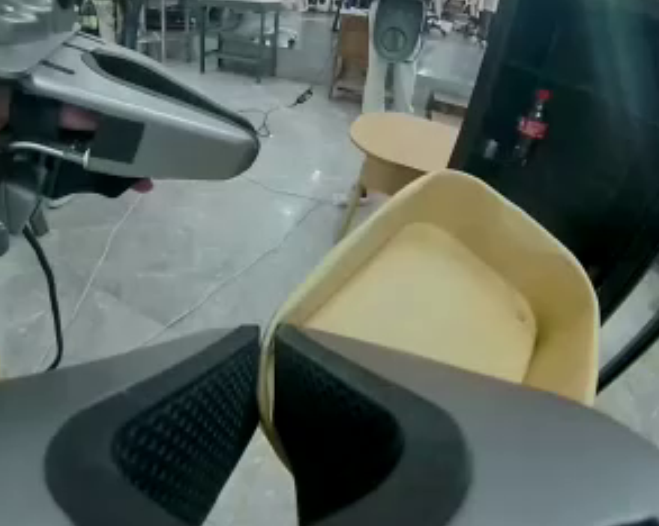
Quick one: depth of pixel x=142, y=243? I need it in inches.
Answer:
46.3 inches.
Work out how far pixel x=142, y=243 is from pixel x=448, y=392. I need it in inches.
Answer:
52.0 inches.
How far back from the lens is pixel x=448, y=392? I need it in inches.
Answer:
3.0 inches.
